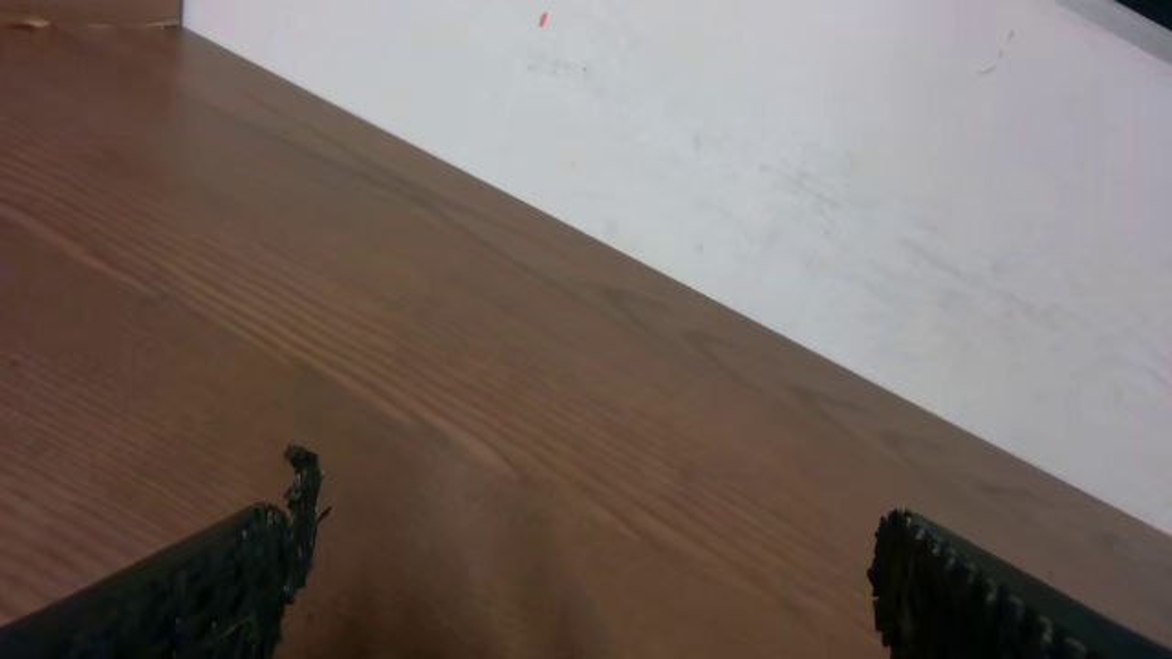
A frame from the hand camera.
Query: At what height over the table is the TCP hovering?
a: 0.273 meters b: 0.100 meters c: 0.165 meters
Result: c: 0.165 meters
